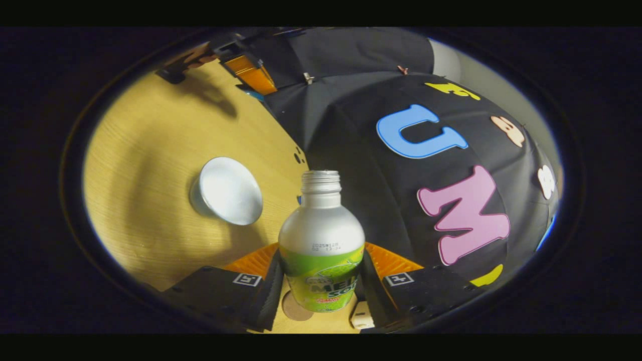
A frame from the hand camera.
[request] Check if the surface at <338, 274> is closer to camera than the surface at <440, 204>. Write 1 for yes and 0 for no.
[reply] 1
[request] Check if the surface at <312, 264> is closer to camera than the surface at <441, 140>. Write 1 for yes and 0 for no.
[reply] 1
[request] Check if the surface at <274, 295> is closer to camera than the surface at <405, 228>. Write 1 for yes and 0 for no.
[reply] 1
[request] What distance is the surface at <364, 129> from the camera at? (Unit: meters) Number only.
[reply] 0.538
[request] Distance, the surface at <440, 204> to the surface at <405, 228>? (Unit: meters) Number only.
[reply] 0.150
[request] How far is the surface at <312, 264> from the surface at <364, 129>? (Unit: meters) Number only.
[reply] 0.554
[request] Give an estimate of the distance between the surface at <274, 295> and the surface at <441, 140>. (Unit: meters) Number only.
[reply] 0.660
